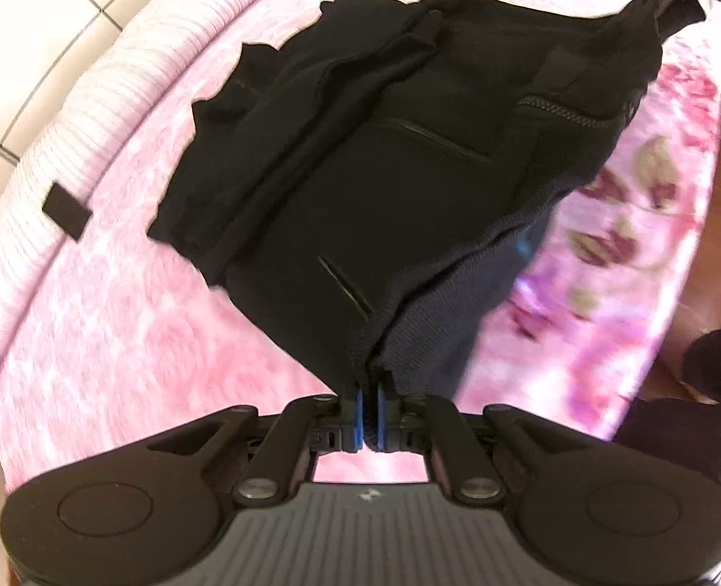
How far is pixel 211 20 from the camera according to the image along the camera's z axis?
24.93 inches

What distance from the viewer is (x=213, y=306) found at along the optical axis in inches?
14.53

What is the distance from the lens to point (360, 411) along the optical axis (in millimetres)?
112

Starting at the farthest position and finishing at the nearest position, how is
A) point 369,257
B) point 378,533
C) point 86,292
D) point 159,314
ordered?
point 86,292 → point 159,314 → point 369,257 → point 378,533

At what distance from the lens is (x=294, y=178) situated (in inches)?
14.33

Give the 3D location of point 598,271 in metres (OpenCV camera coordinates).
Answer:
(0.166, -0.016, 0.226)

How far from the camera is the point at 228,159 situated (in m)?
0.408

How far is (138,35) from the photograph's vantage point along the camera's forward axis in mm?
637

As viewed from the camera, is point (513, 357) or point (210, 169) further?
point (210, 169)

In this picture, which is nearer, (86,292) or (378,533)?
(378,533)

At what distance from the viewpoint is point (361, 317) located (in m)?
0.289

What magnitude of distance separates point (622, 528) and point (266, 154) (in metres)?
0.414

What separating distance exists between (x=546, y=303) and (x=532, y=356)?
3.9cm

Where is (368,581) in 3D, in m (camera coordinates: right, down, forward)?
(0.001, 0.040, 0.041)

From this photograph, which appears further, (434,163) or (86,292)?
(86,292)

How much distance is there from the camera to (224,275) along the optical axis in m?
0.365

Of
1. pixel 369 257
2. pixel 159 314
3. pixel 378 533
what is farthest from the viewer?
pixel 159 314

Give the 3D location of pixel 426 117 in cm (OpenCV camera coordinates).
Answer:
(6.2, -16.8, 33.1)

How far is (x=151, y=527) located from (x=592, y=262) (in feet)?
0.910

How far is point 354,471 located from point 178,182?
0.444 meters

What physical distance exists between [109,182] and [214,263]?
1.631 feet

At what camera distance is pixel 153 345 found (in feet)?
1.295

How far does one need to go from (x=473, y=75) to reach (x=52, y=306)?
0.845 m
